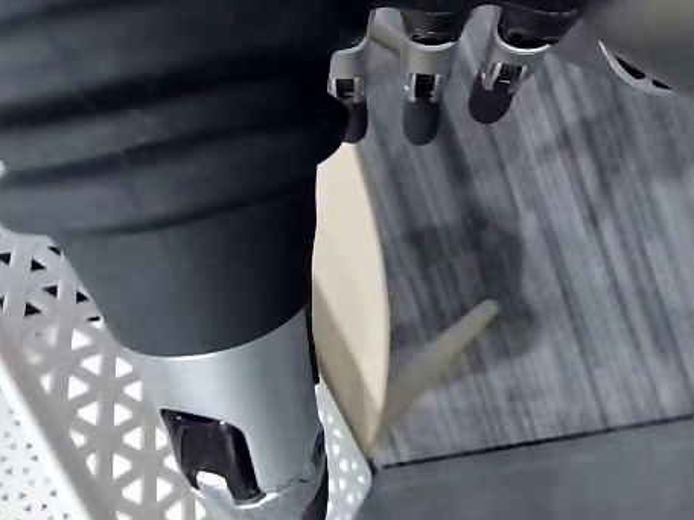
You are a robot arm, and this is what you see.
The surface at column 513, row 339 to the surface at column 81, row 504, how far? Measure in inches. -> Around 22.3 inches.
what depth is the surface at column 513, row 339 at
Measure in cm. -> Maybe 61.3 centimetres.
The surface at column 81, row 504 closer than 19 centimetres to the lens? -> Yep
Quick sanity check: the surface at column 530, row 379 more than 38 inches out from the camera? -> Nope
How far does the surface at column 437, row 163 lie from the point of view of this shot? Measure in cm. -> Looks like 61.4 centimetres.
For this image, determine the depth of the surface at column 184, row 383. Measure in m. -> Around 0.063 metres.
